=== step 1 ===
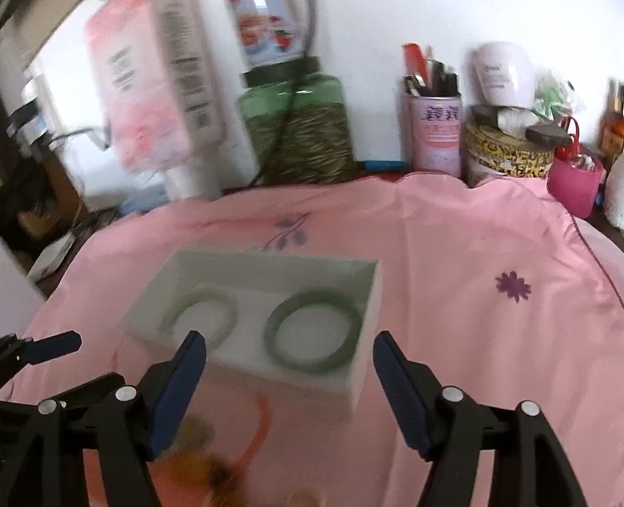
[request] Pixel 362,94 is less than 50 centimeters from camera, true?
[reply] Yes
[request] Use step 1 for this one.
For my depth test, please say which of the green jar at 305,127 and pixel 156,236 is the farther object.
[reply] Pixel 156,236 lies farther out.
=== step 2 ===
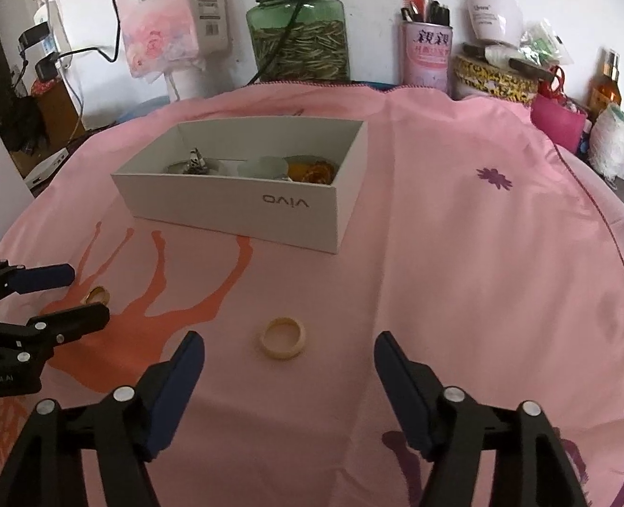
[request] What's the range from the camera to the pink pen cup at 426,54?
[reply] It's roughly 25.3 centimeters from the lens.
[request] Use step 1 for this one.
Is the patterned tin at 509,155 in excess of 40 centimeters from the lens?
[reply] No
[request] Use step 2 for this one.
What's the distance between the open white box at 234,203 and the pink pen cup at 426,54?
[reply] Close to 27.8 centimeters.
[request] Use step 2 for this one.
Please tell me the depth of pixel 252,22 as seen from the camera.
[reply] It's 26.0 centimeters away.
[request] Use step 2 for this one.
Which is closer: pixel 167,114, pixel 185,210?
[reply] I'd say pixel 185,210.
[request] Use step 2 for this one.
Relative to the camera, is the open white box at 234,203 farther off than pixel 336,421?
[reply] Yes
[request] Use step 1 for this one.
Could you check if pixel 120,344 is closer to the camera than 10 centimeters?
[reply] No
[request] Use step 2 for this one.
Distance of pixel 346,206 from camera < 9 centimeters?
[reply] No
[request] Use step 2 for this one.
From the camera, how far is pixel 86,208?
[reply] About 24.7 centimeters from the camera.
